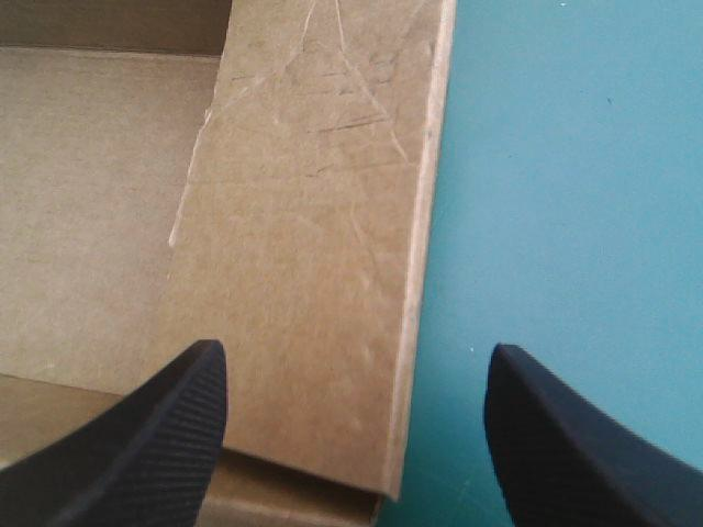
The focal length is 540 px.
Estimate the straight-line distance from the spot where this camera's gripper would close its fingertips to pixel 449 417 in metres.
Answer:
0.124

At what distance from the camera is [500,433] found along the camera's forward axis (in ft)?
0.365

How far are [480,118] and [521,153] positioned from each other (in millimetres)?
27

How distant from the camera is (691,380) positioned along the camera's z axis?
224 millimetres

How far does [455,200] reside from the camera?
10.13 inches

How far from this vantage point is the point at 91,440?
0.078 m

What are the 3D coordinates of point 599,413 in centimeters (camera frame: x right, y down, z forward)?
(4.1, 2.9, 9.1)

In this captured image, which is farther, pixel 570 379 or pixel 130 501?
pixel 570 379

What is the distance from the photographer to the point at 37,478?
68mm

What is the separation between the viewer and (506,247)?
0.248 metres

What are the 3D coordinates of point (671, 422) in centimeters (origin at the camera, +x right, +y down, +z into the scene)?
(13.0, 7.4, 22.1)

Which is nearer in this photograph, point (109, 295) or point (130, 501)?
point (130, 501)

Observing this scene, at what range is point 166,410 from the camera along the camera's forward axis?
3.47 inches

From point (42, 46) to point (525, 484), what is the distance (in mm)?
335

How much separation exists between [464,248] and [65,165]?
8.32 inches

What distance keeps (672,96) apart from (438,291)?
0.477 feet

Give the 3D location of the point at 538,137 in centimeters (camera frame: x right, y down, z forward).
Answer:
(9.0, -4.8, 26.1)

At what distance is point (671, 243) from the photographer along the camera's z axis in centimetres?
24.0

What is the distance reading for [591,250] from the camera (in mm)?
243

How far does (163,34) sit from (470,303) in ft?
0.679

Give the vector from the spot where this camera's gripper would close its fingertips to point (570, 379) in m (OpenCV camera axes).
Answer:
(0.091, 0.027, 0.107)

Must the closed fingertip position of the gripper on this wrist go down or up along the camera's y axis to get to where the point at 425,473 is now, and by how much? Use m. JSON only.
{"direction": "down", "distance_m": 0.065}

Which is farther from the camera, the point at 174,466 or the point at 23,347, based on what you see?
the point at 23,347

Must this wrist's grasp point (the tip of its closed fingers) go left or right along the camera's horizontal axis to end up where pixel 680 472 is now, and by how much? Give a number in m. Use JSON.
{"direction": "right", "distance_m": 0.043}

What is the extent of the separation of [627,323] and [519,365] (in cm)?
15.3
